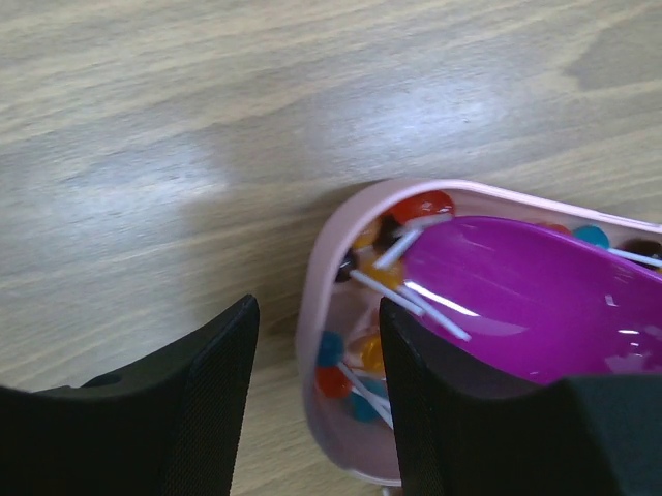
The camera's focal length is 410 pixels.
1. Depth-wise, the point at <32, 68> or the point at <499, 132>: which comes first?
The point at <32, 68>
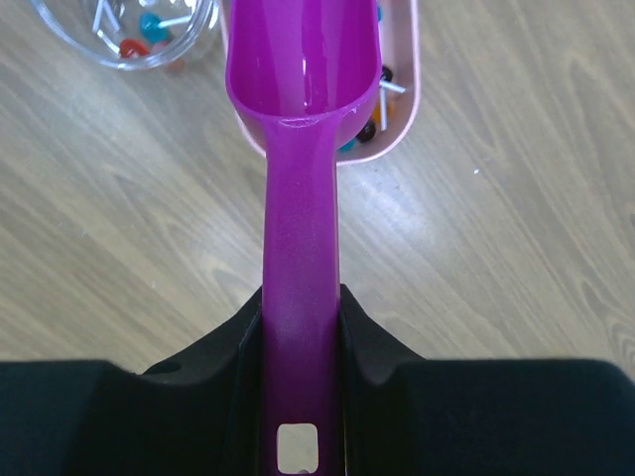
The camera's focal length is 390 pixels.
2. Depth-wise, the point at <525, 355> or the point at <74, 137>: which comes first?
The point at <74, 137>
